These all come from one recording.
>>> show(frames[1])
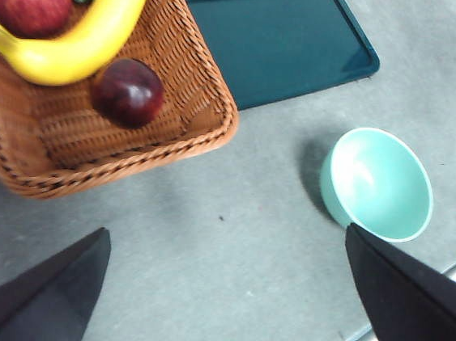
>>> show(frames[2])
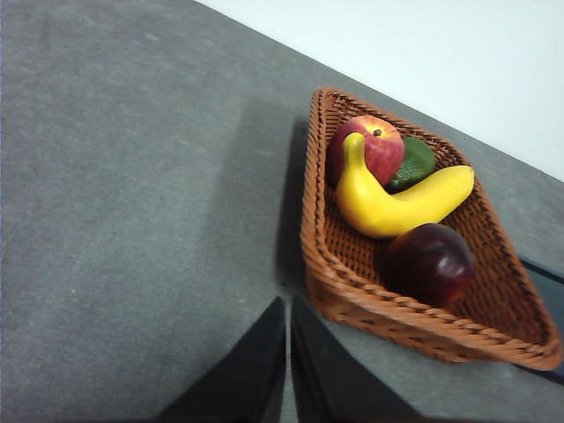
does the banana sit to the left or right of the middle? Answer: right
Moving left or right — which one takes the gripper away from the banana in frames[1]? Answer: right
